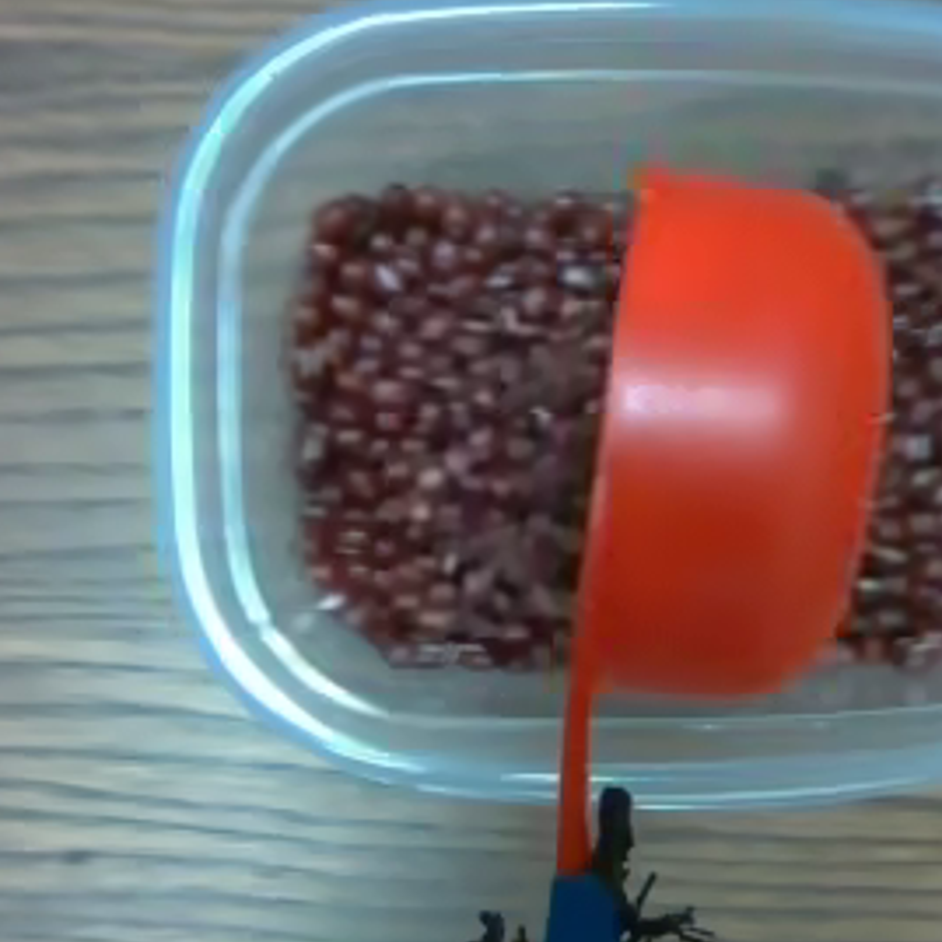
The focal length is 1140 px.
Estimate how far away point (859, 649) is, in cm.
20.9
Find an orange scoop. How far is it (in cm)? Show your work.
Position in the image: (747, 320)
Edge pixels: (589, 517), (856, 553)
Span in pixels = sqrt((856 - 589)^2 + (553 - 517)^2) = 269 px
Real span ≈ 2.8 cm
Depth = focal length * real span / span in pixels = 1140 * 2.8 / 269 = 11.9 cm
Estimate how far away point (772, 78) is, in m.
0.173
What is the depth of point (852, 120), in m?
0.188
